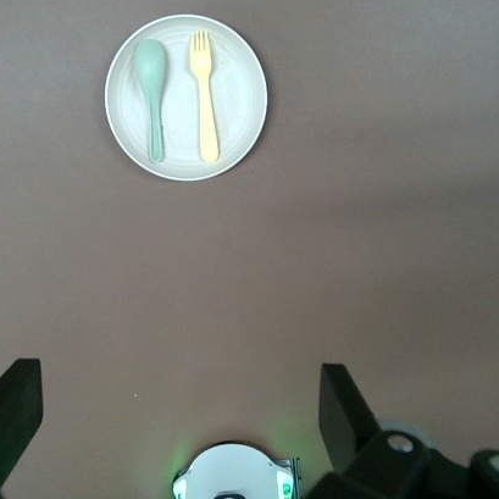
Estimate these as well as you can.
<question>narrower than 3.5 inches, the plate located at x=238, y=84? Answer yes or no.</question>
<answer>No.</answer>
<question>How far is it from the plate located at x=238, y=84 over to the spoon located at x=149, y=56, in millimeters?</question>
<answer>114 millimeters.</answer>
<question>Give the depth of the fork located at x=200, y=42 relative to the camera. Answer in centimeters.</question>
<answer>57.5 centimeters.</answer>
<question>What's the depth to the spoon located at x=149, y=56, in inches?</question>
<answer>22.5 inches.</answer>
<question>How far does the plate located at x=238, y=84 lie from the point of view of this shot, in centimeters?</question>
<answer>59.2 centimeters.</answer>
